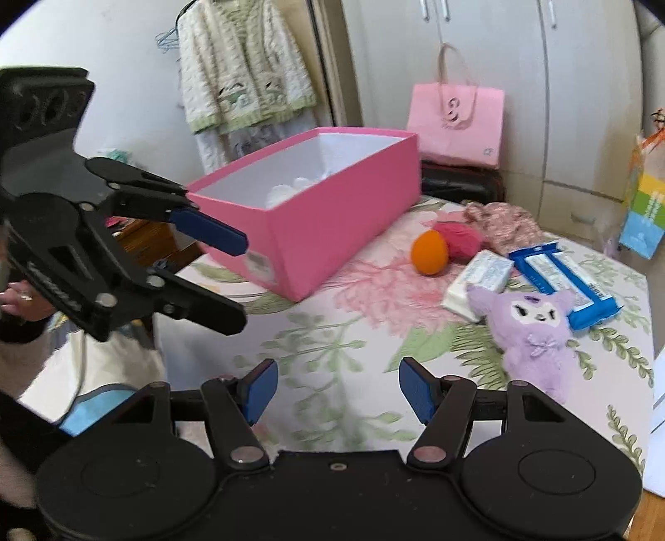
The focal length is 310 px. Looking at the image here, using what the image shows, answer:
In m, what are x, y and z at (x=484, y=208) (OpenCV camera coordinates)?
(0.192, -0.111, 0.358)

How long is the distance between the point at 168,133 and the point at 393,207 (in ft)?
5.153

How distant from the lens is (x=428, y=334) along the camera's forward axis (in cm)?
26.5

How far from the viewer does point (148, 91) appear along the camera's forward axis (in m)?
1.135

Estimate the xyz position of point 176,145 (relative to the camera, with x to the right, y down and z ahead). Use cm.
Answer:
(-89.3, -83.0, 141.3)

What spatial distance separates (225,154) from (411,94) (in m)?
0.774

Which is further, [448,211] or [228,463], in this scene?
[448,211]

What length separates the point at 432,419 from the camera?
0.234ft

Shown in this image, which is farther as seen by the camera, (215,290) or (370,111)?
(370,111)

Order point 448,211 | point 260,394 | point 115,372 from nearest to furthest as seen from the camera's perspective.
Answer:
point 260,394 < point 448,211 < point 115,372

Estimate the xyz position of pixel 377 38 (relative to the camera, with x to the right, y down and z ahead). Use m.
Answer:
(0.145, -0.914, 0.821)

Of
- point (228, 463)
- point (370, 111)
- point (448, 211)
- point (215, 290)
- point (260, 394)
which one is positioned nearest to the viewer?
point (228, 463)

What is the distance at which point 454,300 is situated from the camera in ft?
0.895

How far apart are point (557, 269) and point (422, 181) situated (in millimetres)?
726

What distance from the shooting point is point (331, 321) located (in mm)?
296

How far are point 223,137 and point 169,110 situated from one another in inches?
23.65

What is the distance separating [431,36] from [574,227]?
2.727ft

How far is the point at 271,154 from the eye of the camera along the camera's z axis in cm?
45.4

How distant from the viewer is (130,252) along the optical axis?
1148 mm

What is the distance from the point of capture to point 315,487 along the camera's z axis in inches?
1.92

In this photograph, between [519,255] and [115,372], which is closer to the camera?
[519,255]

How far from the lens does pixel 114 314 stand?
0.093m

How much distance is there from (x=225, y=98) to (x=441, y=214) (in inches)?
39.99
